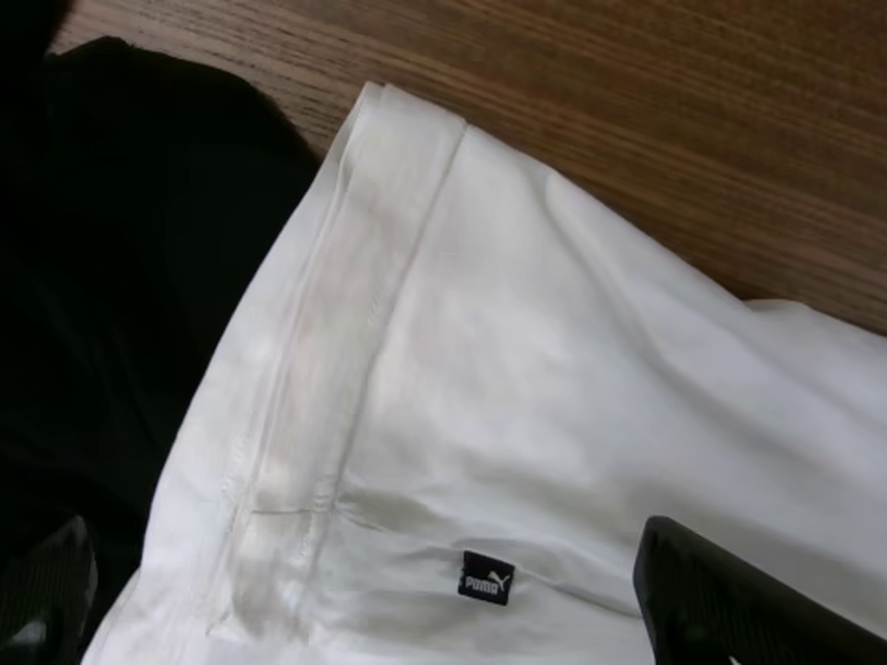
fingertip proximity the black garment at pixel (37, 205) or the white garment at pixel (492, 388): the white garment
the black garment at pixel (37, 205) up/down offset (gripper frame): up 3.1 cm
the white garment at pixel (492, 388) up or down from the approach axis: down
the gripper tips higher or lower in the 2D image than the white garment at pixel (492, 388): lower
